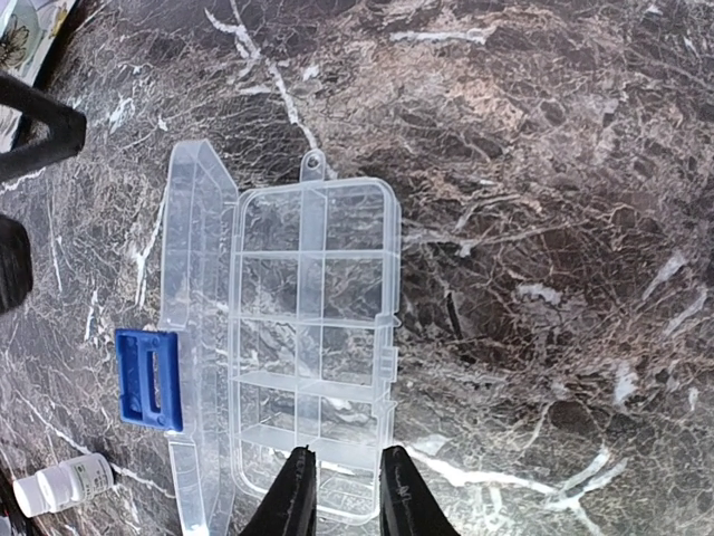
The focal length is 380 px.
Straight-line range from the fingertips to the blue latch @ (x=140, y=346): 62 millimetres.
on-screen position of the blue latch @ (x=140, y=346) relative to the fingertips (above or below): Above.
